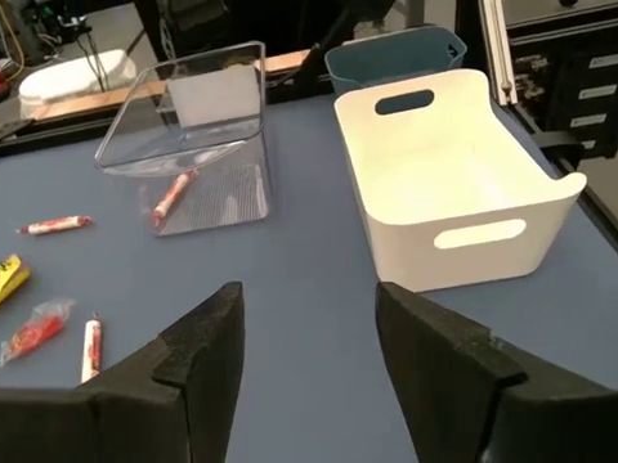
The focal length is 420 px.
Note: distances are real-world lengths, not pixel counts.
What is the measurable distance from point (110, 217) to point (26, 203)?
15.3 centimetres

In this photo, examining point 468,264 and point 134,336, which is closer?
point 468,264

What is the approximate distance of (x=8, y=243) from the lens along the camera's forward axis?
455 mm

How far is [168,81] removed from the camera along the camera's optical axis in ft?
1.697

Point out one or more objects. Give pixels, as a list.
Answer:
- clear tray (169, 194)

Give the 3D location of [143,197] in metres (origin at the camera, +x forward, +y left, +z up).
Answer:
(0.374, 0.153, 0.032)

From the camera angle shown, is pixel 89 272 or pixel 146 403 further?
pixel 89 272

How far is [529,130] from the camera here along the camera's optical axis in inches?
18.00

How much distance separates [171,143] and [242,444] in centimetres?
38.7

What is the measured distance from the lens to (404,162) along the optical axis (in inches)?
17.33

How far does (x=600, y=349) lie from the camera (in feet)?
0.913

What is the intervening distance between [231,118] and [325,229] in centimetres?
24.5

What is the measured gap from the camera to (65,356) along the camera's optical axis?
32.8 cm

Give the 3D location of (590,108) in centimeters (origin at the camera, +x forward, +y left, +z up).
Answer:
(62.1, -39.4, 17.3)

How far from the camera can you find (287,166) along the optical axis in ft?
1.579

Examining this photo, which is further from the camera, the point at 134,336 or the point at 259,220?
the point at 259,220

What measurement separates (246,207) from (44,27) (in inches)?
194.70

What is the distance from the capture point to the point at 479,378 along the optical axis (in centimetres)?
6.3
